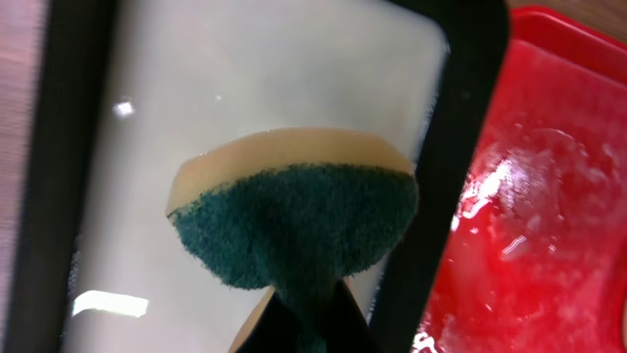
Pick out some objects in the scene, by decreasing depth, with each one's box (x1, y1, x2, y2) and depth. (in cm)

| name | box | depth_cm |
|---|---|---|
| red plastic tray | [414, 7, 627, 353] | 23.6 |
| white tray with black rim | [4, 0, 508, 353] | 15.1 |

